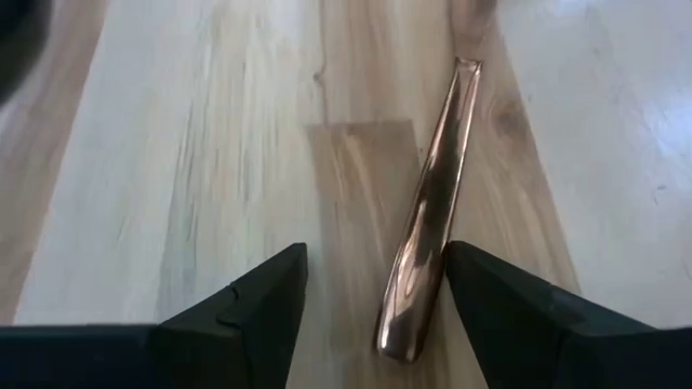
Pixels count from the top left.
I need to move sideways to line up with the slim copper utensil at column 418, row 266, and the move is 0.4 in to the right.
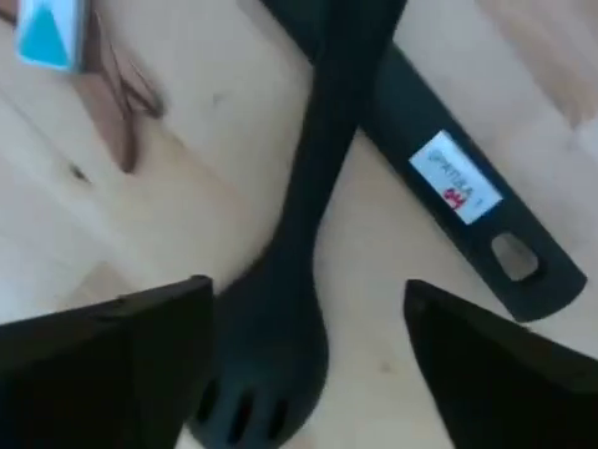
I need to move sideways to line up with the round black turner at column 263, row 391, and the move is 0.6 in to the left.
